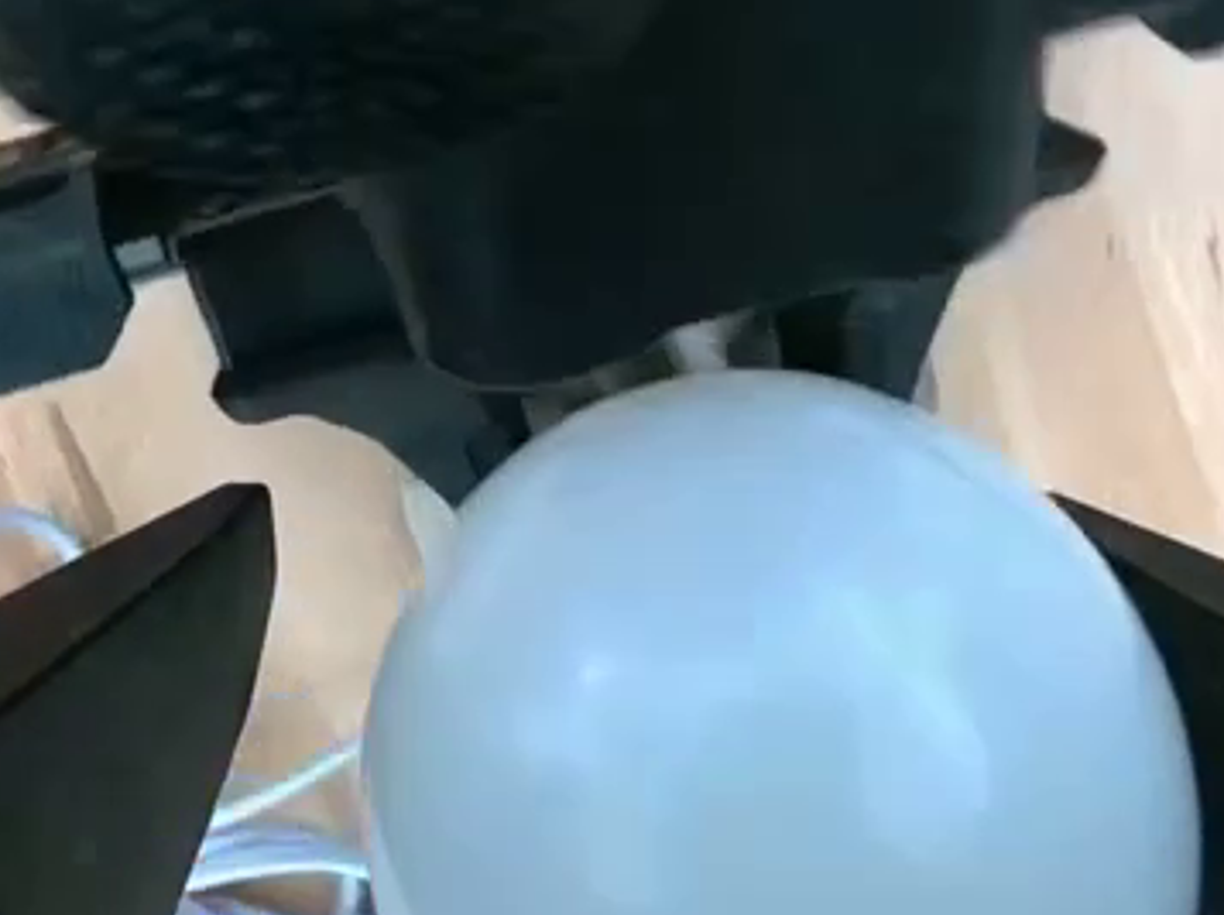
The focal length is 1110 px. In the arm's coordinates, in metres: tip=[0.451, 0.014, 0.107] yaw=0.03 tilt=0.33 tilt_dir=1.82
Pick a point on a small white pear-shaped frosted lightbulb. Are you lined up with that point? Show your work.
Small white pear-shaped frosted lightbulb: at (776, 717)
Spot straight below the gripper: (650, 525)
Error right in the picture: about 0.008 m
Error up in the picture: about -0.005 m
Picture right, in the arm's axes = (cos(yaw), sin(yaw)) = (cos(0.03), sin(0.03)) = (1.000, 0.030)
Picture up, in the arm's axes = (-sin(yaw), cos(yaw)) = (-0.030, 1.000)
Move = error right * picture right + error up * picture up = 0.008 * (1.000, 0.030) + (-0.005) * (-0.030, 1.000) = (0.008, -0.005) m
New position = tip + move = (0.451, 0.014) + (0.008, -0.005) = (0.459, 0.009) m
Length of the move = sqrt(0.008^2 + (-0.005)^2) = 0.009 m
Lined up (within 0.02 m)? 0.009 < 0.02, so yes
